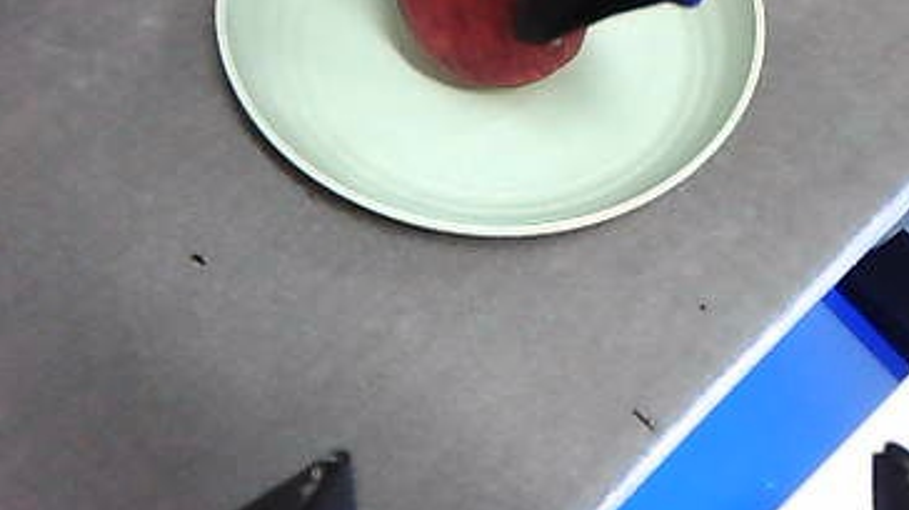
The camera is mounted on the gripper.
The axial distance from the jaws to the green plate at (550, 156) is 28.3 cm.
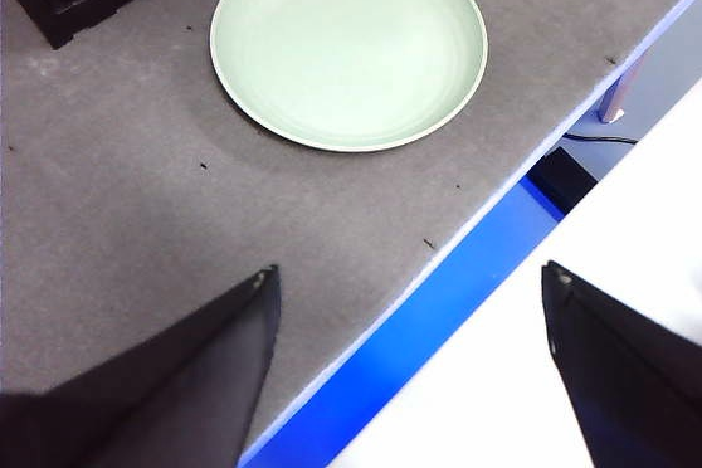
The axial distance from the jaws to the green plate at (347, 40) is 32.9 cm.
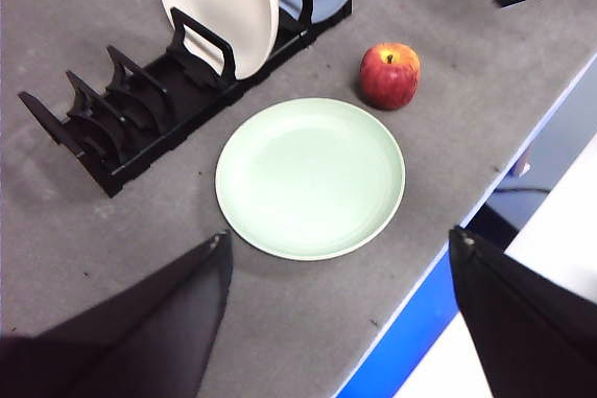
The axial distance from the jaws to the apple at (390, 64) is 41.8 cm.
